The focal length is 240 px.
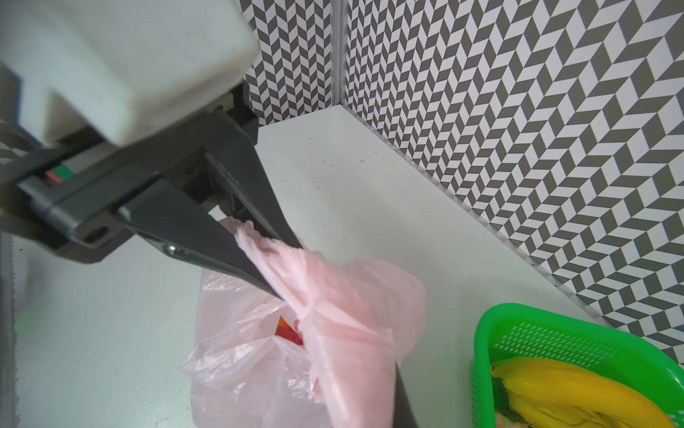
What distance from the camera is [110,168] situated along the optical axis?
0.270 feet

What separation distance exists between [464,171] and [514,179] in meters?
0.10

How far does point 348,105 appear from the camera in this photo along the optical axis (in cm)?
76.1

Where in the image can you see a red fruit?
[287, 332]

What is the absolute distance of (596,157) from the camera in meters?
0.36

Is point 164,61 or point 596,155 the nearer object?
point 164,61

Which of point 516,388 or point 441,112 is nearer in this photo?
point 516,388

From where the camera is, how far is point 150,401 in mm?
287

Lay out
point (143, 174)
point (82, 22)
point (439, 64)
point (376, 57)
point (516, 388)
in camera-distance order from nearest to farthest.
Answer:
point (82, 22), point (143, 174), point (516, 388), point (439, 64), point (376, 57)

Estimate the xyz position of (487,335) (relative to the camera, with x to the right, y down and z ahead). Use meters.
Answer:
(0.146, 0.124, 0.286)

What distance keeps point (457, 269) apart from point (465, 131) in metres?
0.27

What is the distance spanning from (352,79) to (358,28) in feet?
0.38

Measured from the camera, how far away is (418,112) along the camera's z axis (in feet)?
1.87

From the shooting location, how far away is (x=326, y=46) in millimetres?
670

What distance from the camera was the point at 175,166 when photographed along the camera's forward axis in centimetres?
9.4

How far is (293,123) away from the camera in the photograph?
68.5 centimetres

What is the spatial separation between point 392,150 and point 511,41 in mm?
321

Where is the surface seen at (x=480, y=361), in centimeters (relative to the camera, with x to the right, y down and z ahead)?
(12.9, 14.4, 26.8)
